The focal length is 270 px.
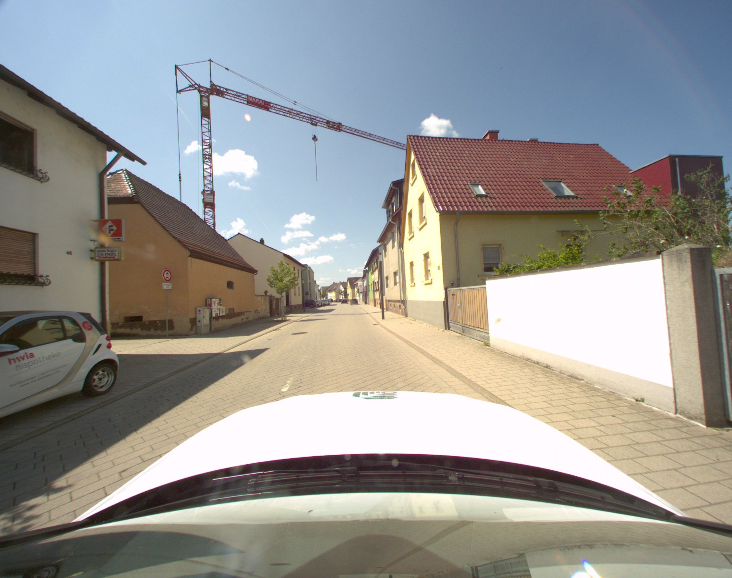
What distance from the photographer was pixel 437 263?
11923 mm

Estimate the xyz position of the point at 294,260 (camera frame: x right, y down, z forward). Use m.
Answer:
(-10.35, -3.62, 37.10)

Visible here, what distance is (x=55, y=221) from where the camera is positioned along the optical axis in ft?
24.9

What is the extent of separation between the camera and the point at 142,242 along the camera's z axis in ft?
44.6

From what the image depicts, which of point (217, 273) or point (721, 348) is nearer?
point (721, 348)

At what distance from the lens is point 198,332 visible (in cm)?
1418

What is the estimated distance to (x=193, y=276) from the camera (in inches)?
559

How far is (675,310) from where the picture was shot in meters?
3.01

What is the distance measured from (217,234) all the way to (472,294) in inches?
869

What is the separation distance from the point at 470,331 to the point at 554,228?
23.5 ft

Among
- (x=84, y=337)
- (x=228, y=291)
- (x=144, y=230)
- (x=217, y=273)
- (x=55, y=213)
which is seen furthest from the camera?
(x=228, y=291)

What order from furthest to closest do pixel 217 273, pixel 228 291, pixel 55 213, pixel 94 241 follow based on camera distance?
pixel 228 291
pixel 217 273
pixel 94 241
pixel 55 213

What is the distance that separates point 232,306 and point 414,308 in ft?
40.6

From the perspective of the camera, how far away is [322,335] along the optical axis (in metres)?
11.4

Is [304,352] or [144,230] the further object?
[144,230]

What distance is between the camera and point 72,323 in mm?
4637

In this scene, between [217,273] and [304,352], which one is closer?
[304,352]

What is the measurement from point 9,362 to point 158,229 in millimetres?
12218

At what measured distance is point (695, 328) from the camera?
9.51 ft

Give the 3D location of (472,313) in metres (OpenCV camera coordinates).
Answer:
(3.22, 0.82, 8.69)

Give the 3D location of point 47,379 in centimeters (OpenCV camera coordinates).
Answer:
(-488, 137, 413)

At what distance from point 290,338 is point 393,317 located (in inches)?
372

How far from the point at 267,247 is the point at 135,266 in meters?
20.2
